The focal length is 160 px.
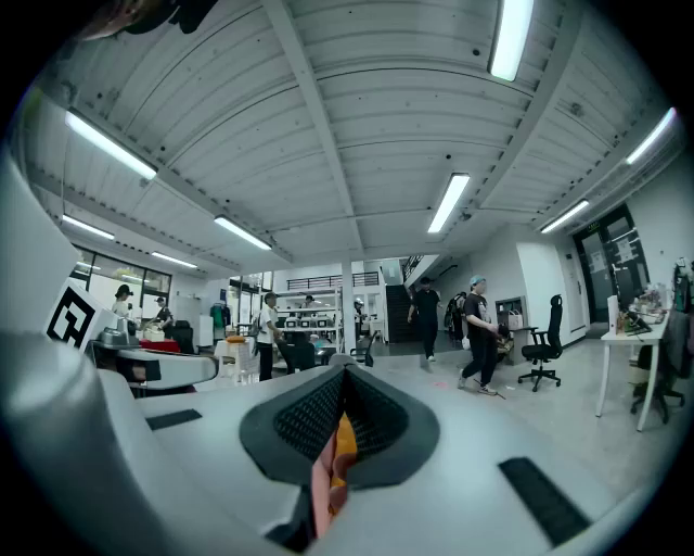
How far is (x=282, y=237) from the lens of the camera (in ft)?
10.464

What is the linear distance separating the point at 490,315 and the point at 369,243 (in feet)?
11.596

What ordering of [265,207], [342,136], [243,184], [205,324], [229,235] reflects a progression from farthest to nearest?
[205,324] → [229,235] → [265,207] → [243,184] → [342,136]

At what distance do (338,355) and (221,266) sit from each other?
13.811ft

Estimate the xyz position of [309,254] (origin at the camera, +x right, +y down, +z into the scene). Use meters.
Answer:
(-0.993, -0.737, 4.150)

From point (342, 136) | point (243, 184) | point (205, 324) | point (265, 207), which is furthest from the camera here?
point (205, 324)

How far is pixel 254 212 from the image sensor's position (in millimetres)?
2308

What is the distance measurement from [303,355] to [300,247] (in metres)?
2.583

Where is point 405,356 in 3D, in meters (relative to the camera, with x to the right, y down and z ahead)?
(1.269, 1.635, 3.357)

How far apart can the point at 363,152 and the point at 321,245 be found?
2.417 meters

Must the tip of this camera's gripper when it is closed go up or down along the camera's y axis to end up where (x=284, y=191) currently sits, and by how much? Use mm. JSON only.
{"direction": "up", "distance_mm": 1295}

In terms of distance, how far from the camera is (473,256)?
388.7 centimetres

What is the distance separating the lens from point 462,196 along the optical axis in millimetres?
2054

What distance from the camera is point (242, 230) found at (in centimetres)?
216.7

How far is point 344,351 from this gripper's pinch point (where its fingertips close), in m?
3.736

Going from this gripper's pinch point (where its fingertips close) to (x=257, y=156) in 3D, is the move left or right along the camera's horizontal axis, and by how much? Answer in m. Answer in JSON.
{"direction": "left", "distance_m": 0.972}

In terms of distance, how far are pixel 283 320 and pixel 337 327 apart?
1279 mm

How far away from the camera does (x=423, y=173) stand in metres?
1.731

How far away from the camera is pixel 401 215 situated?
2655 millimetres

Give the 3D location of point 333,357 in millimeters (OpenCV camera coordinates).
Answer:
(-175, 908, 1889)

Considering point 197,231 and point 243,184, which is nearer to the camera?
point 243,184

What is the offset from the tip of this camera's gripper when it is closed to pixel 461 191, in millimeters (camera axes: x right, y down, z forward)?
(1250, -1055, 1341)

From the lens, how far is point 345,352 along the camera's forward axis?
350.3cm

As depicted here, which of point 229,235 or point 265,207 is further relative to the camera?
point 229,235

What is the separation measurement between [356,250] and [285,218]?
6.190 feet

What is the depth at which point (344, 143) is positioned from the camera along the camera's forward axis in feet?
4.509

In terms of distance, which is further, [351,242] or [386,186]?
[351,242]
